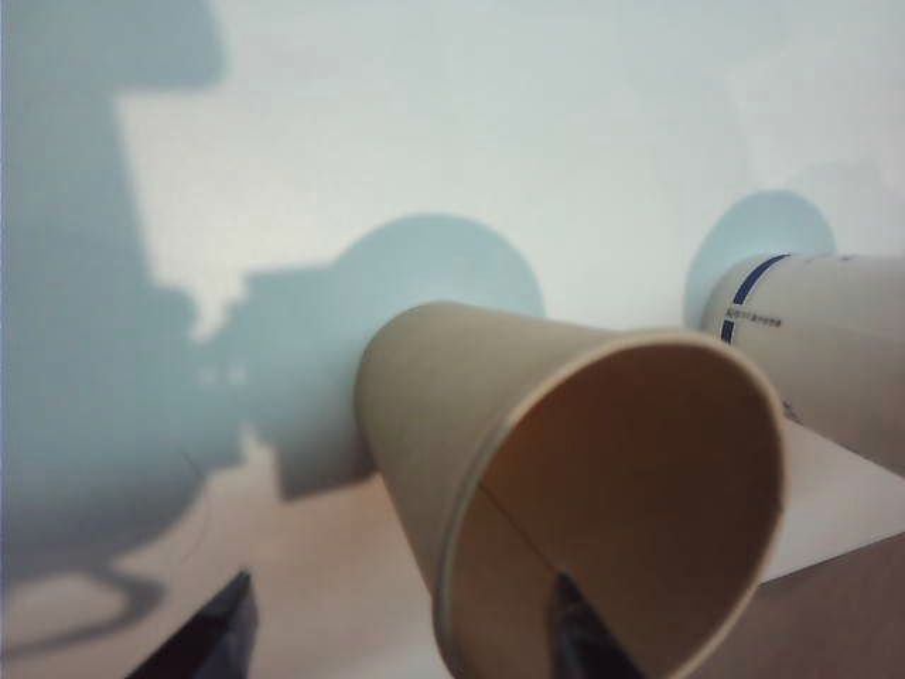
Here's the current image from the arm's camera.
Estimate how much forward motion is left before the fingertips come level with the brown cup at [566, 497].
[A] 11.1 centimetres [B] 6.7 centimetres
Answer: B
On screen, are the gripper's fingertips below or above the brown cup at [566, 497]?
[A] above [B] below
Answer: B
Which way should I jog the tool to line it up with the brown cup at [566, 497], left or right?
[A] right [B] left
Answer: A
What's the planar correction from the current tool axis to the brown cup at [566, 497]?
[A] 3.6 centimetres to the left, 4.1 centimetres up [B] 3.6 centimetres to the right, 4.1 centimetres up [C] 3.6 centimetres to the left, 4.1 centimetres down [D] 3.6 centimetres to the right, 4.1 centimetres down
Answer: D
